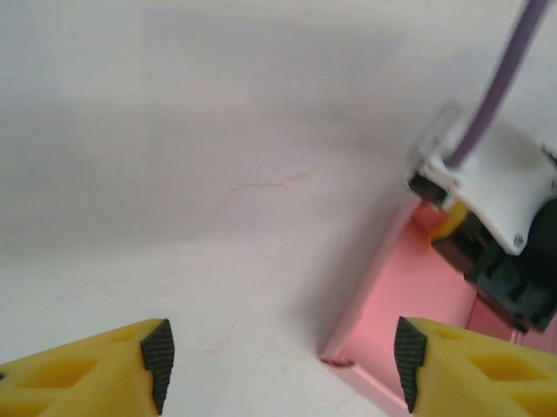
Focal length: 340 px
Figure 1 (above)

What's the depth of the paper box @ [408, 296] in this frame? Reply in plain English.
Roughly 272 millimetres from the viewpoint.
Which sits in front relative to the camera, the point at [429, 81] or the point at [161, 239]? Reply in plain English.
That would be the point at [161, 239].
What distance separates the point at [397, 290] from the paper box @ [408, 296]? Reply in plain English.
They're about 11 millimetres apart.
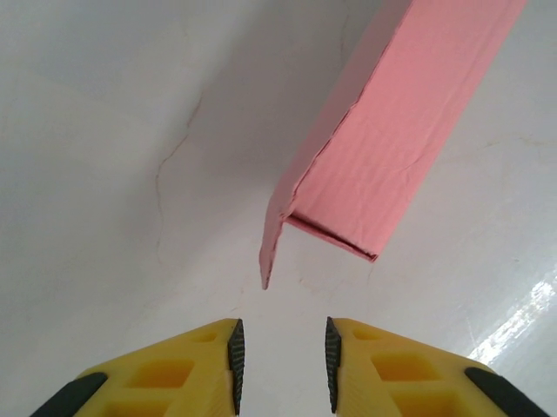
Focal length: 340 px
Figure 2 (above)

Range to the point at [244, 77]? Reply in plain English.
It's roughly 241 millimetres from the lens.
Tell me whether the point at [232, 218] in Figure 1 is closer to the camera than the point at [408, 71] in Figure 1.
Yes
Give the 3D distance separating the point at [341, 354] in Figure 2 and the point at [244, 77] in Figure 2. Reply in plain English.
I get 211 millimetres.
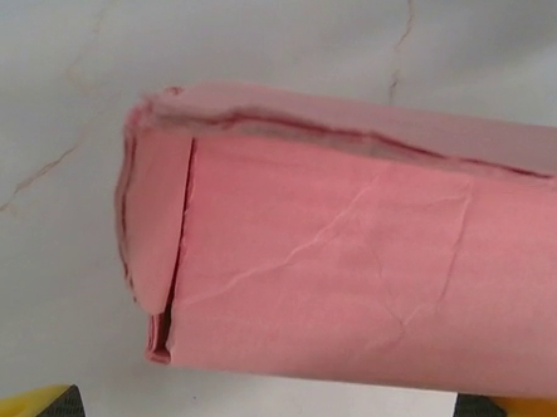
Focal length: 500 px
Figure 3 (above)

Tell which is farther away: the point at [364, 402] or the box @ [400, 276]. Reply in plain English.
It's the point at [364, 402].
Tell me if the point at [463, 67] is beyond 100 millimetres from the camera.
Yes
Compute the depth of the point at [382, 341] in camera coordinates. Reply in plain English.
67 millimetres or so.
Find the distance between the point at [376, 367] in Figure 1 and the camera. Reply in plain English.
I'd say 244 millimetres.
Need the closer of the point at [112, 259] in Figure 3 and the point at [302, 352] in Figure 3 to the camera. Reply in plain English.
The point at [302, 352] in Figure 3 is nearer the lens.
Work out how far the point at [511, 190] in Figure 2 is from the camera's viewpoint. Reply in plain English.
I'd say 211 millimetres.
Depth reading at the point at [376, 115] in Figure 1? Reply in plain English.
It's 324 millimetres away.
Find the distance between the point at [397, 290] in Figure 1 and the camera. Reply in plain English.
Approximately 270 millimetres.
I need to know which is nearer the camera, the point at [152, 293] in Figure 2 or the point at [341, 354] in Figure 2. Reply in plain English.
The point at [341, 354] in Figure 2.
